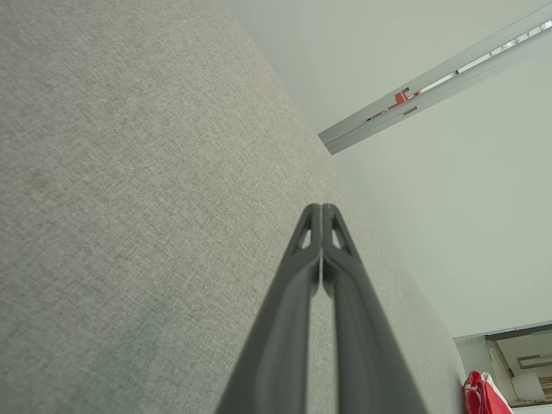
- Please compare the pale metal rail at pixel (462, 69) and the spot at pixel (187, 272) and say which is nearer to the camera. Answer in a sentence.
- The spot at pixel (187, 272) is closest.
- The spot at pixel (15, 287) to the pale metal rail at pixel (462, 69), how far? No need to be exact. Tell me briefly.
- Roughly 0.74 meters.
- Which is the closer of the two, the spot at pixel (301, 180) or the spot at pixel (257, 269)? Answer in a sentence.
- It looks like the spot at pixel (257, 269) is nearer.
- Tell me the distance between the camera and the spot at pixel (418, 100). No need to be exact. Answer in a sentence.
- It's 0.61 meters away.
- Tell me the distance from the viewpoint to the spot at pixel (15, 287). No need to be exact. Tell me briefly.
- 0.12 meters or so.
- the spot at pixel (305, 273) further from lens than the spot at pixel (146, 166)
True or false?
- False
